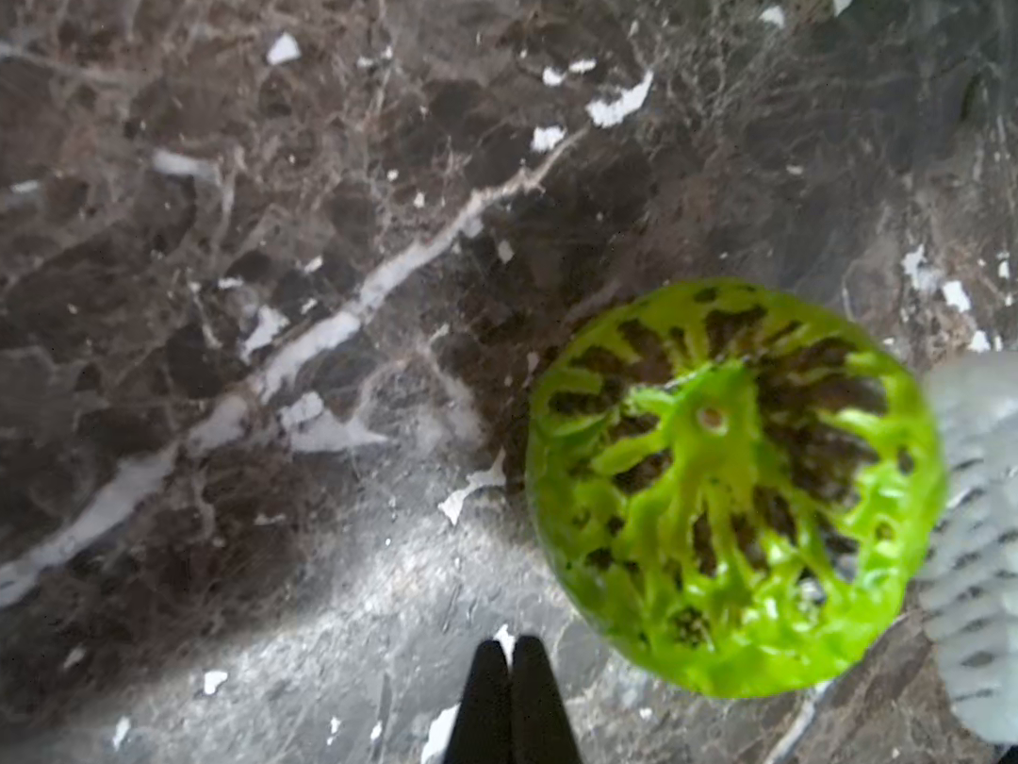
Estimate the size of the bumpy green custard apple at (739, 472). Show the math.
Real size ≈ 6.4 cm
Edge pixels: (600, 629), (864, 333)
Size in pixels = √((864 − 600)² + (629 − 333)²) = 397 px
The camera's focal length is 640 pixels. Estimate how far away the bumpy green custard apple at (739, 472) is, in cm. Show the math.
Depth = focal length × real size / size in pixels = 640 × 6.4 / 397 = 10.3 cm
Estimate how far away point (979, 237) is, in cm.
21.7
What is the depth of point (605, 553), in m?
0.105
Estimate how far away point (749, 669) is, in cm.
9.9
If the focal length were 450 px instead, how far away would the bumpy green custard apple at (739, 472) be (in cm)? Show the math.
Depth = focal length × real size / size in pixels = 450 × 6.4 / 397 = 7.3 cm
